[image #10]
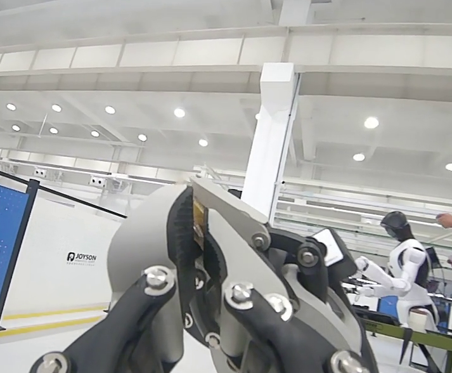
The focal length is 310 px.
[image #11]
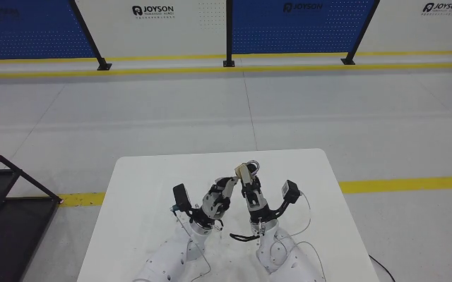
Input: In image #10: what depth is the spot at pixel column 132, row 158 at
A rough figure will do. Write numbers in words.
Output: Seven hundred forty-nine centimetres.
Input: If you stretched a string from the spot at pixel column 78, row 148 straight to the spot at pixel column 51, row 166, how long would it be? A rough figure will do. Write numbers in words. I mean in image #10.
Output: Eighty centimetres.
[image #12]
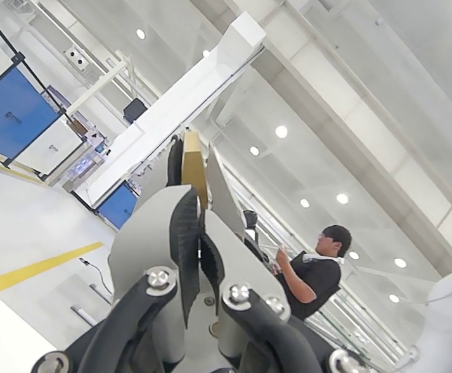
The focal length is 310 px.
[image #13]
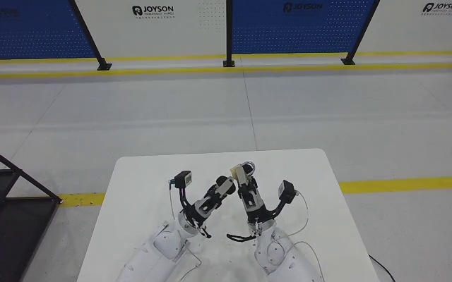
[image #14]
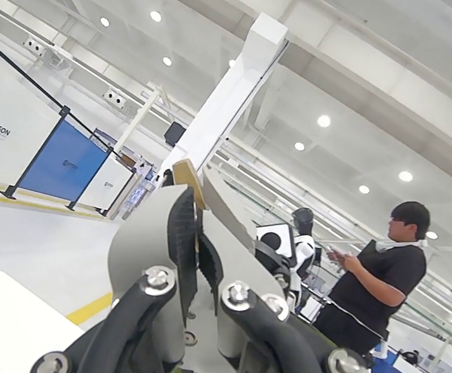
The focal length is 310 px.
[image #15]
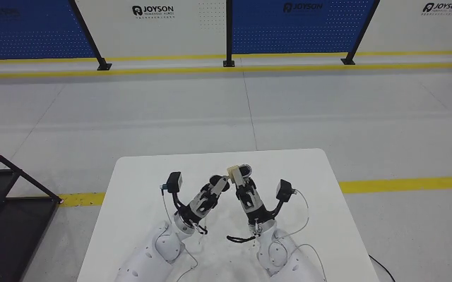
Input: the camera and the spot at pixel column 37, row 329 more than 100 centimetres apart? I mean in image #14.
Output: No.
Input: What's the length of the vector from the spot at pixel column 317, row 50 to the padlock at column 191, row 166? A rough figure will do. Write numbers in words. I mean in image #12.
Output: Six hundred eighty-three centimetres.
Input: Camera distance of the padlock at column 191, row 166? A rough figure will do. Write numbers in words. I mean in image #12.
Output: Sixteen centimetres.
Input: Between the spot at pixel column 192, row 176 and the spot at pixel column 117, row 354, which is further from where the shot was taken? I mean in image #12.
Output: The spot at pixel column 192, row 176.
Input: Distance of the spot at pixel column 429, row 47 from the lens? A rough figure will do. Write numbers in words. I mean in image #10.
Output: Three hundred eighty-six centimetres.
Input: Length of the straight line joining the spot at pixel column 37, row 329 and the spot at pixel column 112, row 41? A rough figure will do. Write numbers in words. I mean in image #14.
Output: Eight hundred eight centimetres.
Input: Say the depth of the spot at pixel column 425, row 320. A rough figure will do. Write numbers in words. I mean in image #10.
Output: One hundred seventy-seven centimetres.
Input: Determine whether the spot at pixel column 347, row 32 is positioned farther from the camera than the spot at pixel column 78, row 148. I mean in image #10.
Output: No.
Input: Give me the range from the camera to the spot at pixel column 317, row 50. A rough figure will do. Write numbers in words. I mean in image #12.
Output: Six hundred twenty centimetres.
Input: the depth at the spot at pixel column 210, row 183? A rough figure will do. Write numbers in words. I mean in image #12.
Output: Nineteen centimetres.
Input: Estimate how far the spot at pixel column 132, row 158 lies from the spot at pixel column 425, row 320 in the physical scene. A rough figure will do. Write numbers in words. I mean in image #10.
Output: Six hundred eighty-eight centimetres.
